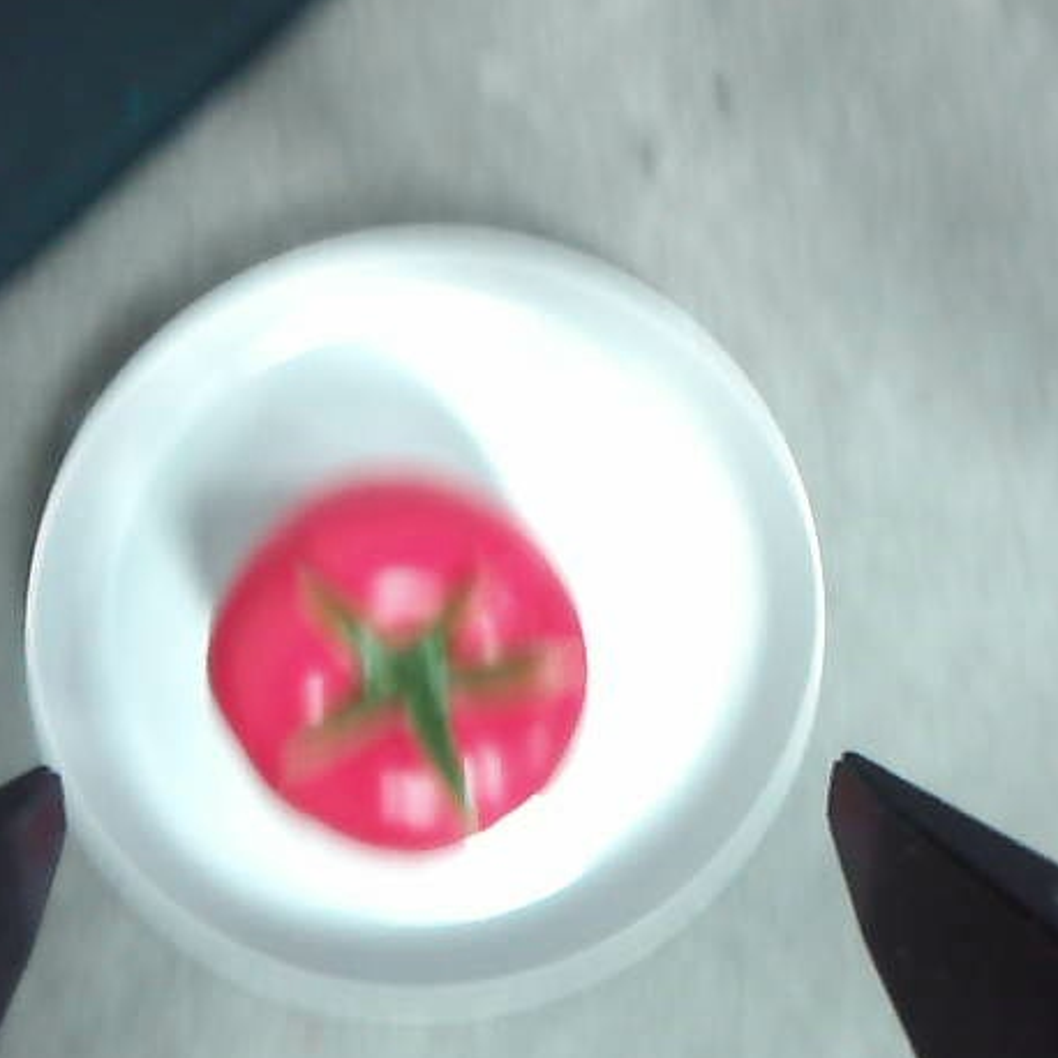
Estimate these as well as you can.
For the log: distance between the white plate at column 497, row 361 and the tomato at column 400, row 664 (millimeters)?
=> ~88 millimeters
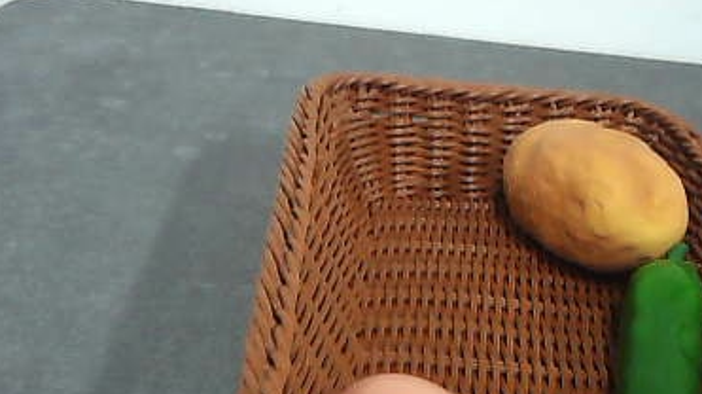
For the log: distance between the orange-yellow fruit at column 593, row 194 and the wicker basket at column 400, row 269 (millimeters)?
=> ~90 millimeters
